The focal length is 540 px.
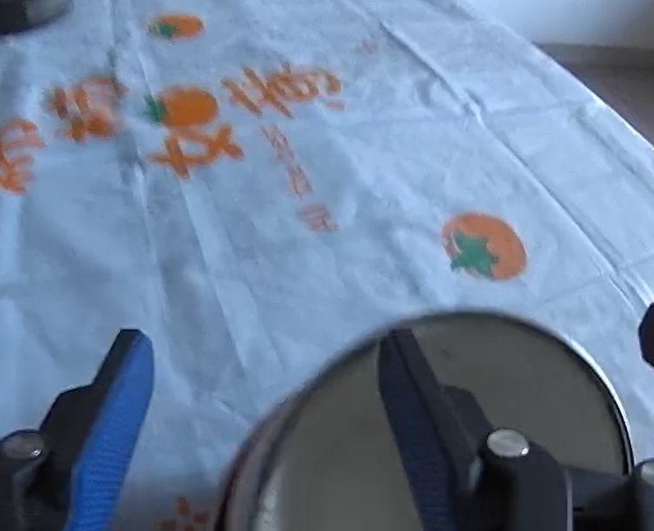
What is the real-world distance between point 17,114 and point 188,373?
9.79 inches

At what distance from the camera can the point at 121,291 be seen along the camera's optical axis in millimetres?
249

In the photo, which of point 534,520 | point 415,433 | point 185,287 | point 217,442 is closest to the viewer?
point 534,520

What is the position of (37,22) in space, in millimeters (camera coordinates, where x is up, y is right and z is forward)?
(231, -276, 421)

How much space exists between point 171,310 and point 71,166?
13.2 centimetres

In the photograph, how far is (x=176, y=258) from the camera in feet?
0.878

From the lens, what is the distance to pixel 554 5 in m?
2.234

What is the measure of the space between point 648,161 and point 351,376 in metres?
0.378

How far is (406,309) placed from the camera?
0.266 m

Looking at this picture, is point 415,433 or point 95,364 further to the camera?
point 95,364

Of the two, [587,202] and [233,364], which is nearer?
[233,364]

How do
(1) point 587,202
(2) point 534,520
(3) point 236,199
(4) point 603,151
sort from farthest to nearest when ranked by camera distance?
(4) point 603,151
(1) point 587,202
(3) point 236,199
(2) point 534,520

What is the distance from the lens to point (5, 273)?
24.2cm

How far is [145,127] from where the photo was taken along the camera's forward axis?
33.9 cm

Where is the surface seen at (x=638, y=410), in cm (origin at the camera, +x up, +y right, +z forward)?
(-7.9, 16.4, 24.0)

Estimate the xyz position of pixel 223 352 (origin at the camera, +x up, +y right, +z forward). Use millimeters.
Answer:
(-40, -45, 235)

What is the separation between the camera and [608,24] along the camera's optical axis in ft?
7.974

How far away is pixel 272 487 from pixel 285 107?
0.972ft

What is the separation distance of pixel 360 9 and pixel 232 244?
0.370 metres

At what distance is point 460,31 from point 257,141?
0.307 metres

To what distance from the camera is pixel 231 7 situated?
0.494 meters

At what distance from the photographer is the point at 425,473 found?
3.60 inches

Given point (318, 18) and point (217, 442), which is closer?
point (217, 442)
